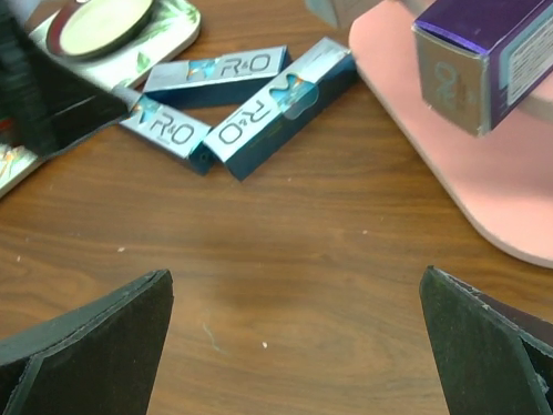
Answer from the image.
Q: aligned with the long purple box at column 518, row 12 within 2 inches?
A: No
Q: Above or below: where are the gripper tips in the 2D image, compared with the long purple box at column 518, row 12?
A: Below
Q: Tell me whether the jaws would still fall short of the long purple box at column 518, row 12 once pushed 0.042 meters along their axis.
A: Yes
